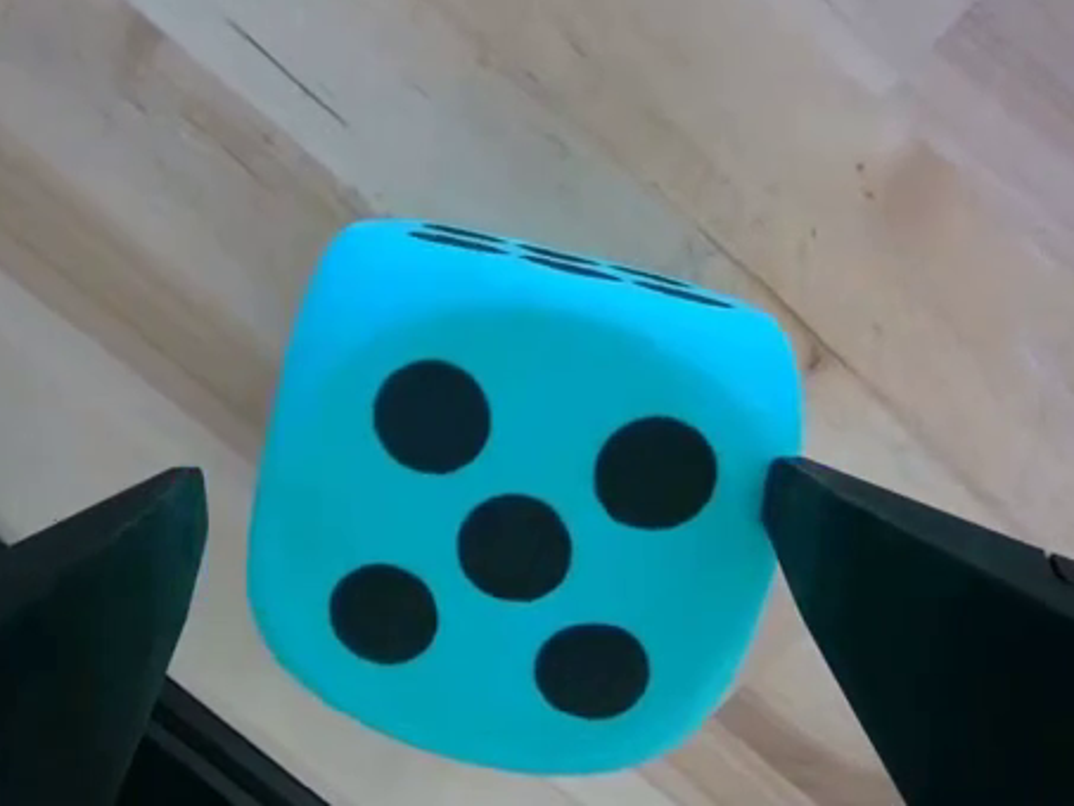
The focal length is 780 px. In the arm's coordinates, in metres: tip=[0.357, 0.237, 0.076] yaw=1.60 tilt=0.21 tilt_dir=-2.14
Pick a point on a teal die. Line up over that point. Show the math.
Teal die: pixel (520, 499)
Going straight down, the gripper lands at: (512, 491)
Gap right in the picture: about 0.001 m
Gap up in the picture: about -0.001 m
Picture right, in the arm's axes = (cos(yaw), sin(yaw)) = (cos(1.60), sin(1.60)) = (-0.029, 1.000)
Picture up, in the arm's axes = (-sin(yaw), cos(yaw)) = (-1.000, -0.029)
Move = gap right * picture right + gap up * picture up = 0.001 * (-0.029, 1.000) + (-0.001) * (-1.000, -0.029) = (0.001, 0.001) m
Goal = tip + move = (0.357, 0.237) + (0.001, 0.001) = (0.358, 0.238) m
Distance to move = sqrt(0.001^2 + 0.001^2) = 0.001 m
Already lined up (within 0.02 m)? 0.001 < 0.02, so yes
